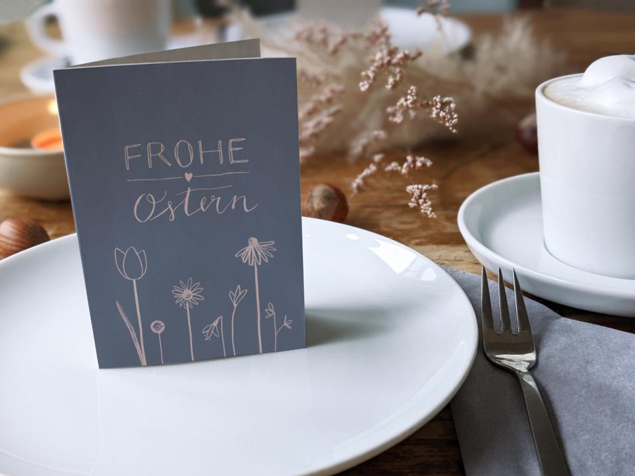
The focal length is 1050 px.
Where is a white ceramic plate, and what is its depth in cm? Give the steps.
Pixel: (398, 26)
Endpoints: (230, 26), (470, 32)
Size in pixels = √((470 − 230)² + (32 − 26)²) = 240 px
Real size ≈ 23.1 cm
Distance = focal length × real size ÷ size in pixels = 1050 × 23.1 ÷ 240 = 101.1 cm
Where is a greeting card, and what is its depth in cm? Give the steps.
Pixel: (185, 202)
Endpoints: (171, 52), (202, 358)
Size in pixels = √((202 − 171)² + (358 − 52)²) = 308 px
Real size ≈ 14.7 cm
Distance = focal length × real size ÷ size in pixels = 1050 × 14.7 ÷ 308 = 50.1 cm
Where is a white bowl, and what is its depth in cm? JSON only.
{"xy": [9, 149], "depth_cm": 69.0}
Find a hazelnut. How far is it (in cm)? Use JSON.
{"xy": [18, 235], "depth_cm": 64.0}
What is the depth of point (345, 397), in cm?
48.6
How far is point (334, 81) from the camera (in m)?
0.78
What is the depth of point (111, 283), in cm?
51.1
